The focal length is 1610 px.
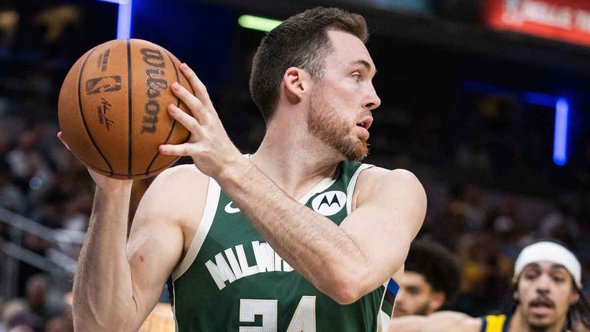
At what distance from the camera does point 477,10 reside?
1816cm

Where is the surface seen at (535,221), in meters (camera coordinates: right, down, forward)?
(3.80, 0.87, 25.50)

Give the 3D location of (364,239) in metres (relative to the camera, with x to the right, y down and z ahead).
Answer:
(0.19, 0.20, 4.42)

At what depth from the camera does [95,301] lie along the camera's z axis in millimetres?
4691

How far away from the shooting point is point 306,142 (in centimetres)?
545

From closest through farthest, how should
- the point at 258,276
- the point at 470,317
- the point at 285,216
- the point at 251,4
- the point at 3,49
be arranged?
the point at 285,216, the point at 258,276, the point at 470,317, the point at 251,4, the point at 3,49

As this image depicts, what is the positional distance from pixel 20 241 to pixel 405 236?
10.9m

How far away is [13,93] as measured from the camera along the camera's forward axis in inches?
809

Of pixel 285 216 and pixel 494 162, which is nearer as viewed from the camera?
pixel 285 216

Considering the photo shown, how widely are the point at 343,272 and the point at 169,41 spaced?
2040 cm

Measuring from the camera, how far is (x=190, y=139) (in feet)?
13.4

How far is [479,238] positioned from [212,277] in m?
16.6

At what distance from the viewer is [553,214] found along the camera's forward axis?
2544 cm

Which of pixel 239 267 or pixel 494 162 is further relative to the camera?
pixel 494 162

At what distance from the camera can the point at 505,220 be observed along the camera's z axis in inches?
930

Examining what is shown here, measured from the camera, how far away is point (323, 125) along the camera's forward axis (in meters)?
5.32

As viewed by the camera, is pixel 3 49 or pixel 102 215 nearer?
pixel 102 215

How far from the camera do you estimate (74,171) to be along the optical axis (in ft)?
58.2

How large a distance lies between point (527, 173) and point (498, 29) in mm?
8621

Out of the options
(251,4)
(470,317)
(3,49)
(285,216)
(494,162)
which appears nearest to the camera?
(285,216)

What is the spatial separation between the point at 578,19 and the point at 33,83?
6918 mm

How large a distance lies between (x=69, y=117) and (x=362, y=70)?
1.37 m

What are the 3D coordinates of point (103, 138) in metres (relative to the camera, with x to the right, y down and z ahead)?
(-0.49, -0.07, 4.15)
